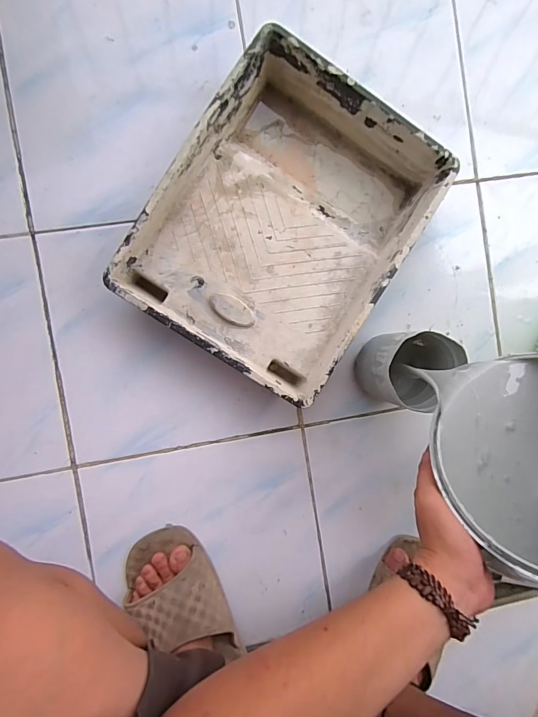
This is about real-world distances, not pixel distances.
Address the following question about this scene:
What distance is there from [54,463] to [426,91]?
2.337ft

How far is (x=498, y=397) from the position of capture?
0.346 metres

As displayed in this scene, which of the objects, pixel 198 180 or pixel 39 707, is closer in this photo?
pixel 39 707

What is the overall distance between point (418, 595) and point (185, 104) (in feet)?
1.975

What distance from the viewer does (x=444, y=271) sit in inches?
21.36

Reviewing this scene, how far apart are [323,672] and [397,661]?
5.5 cm

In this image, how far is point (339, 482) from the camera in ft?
1.740

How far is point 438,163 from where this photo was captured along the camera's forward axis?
18.67 inches

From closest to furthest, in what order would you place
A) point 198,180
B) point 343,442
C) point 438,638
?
1. point 438,638
2. point 198,180
3. point 343,442

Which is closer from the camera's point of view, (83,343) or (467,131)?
(83,343)

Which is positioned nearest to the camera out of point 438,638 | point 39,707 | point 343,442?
point 39,707

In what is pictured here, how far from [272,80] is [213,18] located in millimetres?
119

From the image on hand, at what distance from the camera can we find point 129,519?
0.502 m

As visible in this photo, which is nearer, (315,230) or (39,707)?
(39,707)

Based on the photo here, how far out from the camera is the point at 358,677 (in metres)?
0.252

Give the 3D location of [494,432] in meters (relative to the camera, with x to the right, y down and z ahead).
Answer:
(0.205, 0.067, 0.349)

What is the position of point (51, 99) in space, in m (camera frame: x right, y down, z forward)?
(-0.279, -0.333, 0.493)

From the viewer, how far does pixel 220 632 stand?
1.514 feet

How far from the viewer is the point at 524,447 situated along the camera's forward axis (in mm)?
354

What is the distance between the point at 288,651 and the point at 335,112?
566 mm

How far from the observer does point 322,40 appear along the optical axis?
0.518m

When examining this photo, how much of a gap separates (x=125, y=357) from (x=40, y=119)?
12.72 inches

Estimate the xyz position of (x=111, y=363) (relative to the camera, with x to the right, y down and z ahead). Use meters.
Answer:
(-0.203, 0.006, 0.495)
